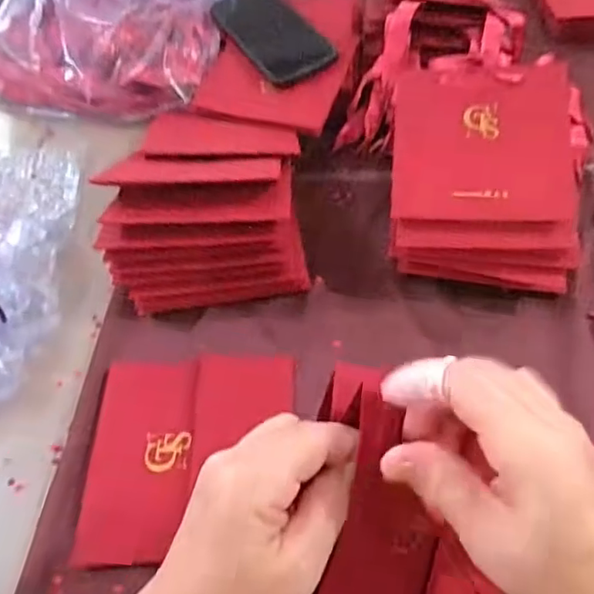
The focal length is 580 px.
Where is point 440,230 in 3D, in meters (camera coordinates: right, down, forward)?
(0.116, -0.054, 0.459)

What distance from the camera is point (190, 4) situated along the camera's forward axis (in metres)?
0.65

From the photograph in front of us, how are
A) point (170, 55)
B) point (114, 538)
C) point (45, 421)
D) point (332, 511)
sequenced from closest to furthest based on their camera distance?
point (332, 511)
point (114, 538)
point (45, 421)
point (170, 55)

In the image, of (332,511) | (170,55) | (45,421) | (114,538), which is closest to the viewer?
(332,511)

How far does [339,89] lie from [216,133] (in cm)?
13.2

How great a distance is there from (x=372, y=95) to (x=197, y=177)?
0.22 m

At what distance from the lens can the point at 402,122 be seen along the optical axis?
0.47 metres

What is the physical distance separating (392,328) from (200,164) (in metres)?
0.21

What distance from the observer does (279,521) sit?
0.25m

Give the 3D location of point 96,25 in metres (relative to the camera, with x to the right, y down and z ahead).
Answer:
(-0.210, -0.285, 0.613)

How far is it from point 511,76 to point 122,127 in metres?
0.39

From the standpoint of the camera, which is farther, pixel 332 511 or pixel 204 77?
pixel 204 77

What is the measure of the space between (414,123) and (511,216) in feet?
0.37

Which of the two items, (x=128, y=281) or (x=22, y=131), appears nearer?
(x=128, y=281)

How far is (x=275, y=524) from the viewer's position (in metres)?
0.25

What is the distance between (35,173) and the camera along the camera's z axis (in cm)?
59.1

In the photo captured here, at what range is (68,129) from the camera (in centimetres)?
62.0

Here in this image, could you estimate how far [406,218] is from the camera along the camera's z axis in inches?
18.03

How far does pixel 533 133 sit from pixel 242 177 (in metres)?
0.24

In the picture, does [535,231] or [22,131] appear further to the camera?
[22,131]

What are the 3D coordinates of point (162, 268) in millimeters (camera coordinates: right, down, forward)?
(-108, -24, 474)

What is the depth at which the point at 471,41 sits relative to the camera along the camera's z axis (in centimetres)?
55.5

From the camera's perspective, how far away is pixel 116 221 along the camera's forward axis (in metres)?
0.46
